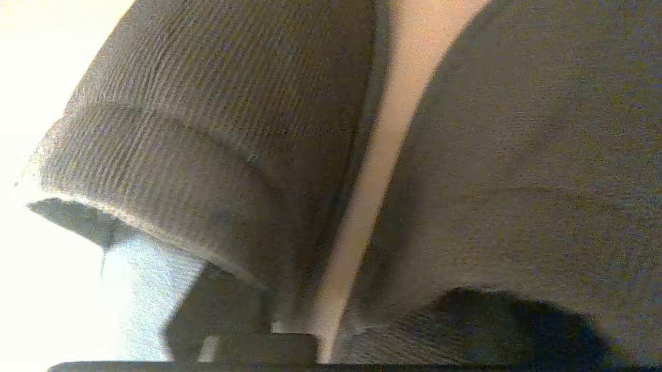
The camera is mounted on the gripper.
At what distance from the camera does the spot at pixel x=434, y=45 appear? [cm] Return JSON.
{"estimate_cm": 13.0}
